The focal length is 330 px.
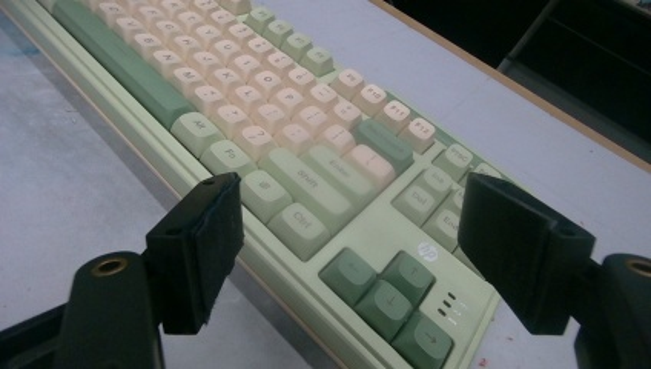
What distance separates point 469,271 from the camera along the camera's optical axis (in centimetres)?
15.6

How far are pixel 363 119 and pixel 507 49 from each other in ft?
5.182

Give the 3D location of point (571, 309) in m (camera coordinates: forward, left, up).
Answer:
(0.068, -0.051, -0.026)

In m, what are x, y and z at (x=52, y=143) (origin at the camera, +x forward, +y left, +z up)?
(0.164, 0.134, 0.020)

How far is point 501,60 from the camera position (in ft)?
4.909

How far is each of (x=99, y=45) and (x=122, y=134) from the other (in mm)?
51

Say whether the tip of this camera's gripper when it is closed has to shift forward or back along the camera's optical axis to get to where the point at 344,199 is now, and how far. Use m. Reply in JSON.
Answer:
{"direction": "forward", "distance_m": 0.044}

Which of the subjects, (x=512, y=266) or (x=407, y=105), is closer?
(x=512, y=266)

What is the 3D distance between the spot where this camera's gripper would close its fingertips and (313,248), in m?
0.037

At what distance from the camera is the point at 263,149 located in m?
0.164

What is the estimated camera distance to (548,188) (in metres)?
0.276

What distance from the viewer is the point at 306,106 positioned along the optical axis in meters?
0.198

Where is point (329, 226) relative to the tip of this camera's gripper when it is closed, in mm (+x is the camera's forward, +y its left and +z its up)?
(37, 7, -12)

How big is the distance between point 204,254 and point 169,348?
0.077 metres

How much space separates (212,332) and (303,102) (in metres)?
0.128

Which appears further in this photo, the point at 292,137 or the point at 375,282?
the point at 292,137

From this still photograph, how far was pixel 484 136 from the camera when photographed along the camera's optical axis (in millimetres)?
301

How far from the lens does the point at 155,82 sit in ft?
0.570

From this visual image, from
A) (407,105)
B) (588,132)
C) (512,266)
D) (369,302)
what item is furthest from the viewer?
(588,132)

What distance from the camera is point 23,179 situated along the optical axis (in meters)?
0.148

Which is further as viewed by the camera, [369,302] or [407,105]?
[407,105]

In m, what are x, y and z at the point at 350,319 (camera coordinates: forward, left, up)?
(0.127, -0.010, -0.051)

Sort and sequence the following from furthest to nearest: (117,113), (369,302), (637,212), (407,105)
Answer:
(637,212), (407,105), (117,113), (369,302)

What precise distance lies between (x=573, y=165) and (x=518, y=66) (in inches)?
55.13

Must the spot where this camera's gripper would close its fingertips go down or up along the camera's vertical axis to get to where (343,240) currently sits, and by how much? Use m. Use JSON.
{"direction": "down", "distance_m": 0.019}

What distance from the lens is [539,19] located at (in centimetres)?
132.6

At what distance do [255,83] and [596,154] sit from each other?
0.354m
